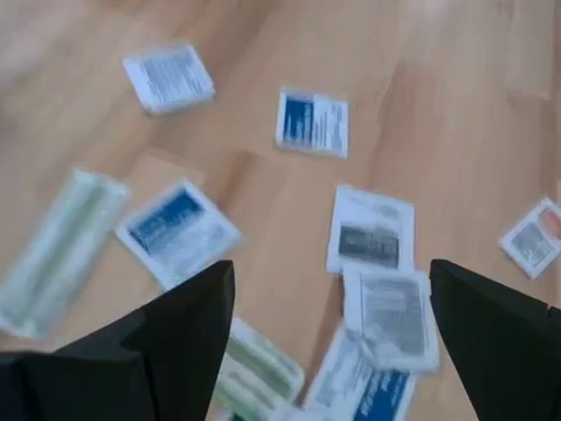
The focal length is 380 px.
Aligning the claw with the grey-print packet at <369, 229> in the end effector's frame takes 0.031 meters to the right and 0.033 meters down.
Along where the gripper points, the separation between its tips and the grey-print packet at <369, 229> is 0.118 meters.
